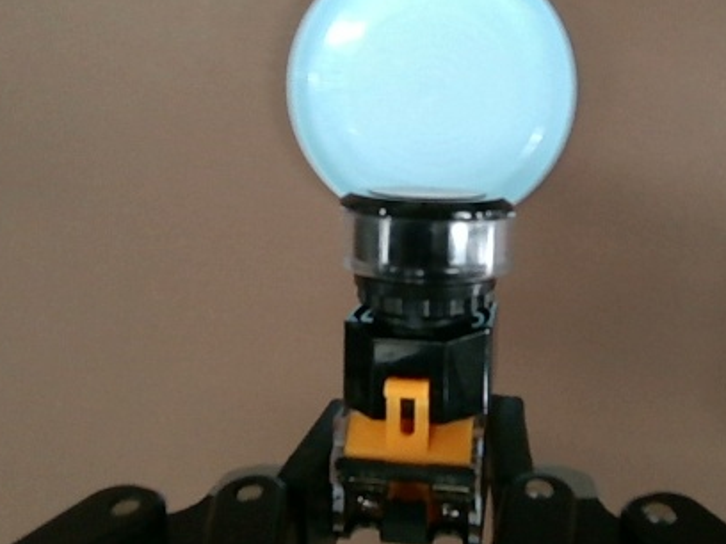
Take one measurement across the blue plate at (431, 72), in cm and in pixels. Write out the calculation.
Real span: about 18.6 cm
Edges: (289, 65), (574, 76)
Span in the image = sqrt((574 - 289)^2 + (76 - 65)^2) = 285 px
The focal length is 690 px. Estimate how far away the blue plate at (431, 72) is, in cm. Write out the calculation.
Depth = focal length * real span / span in the image = 690 * 18.6 / 285 = 45.0 cm
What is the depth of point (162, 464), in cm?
49.6
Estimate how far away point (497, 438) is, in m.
0.139
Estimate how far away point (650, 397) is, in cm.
52.4
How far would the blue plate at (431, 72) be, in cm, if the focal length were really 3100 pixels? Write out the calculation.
Depth = focal length * real span / span in the image = 3100 * 18.6 / 285 = 202.3 cm
